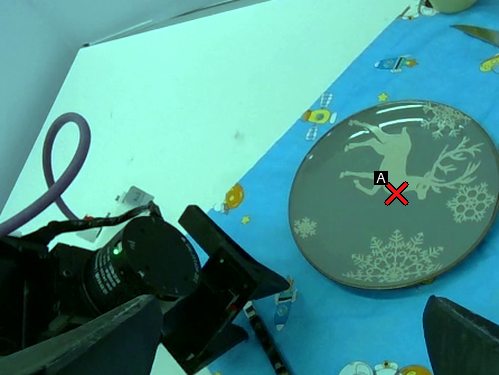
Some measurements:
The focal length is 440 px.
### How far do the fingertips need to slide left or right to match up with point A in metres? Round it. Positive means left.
-0.11

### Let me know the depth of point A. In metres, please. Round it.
0.44

